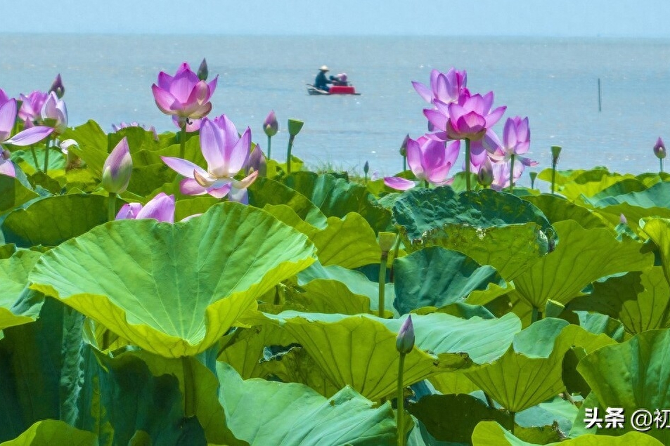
Question: Quick one: depth of the large lotus leaf at (x=174, y=273), in m? Format: JSON
Answer: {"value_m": 2.4}

Question: What would the large lotus leaf at (x=174, y=273) measure tip to tip, in m? Format: JSON
Answer: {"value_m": 0.5}

Question: the lotus bud at (x=118, y=168) broader than 0.04 m
Format: JSON
Answer: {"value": true}

Question: What's the physical length of the lotus bud at (x=118, y=168), in m? Format: JSON
Answer: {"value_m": 0.1}

Question: How far off is the lotus bud at (x=118, y=168) from whoever took this picture, in m? Format: JSON
Answer: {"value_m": 2.8}

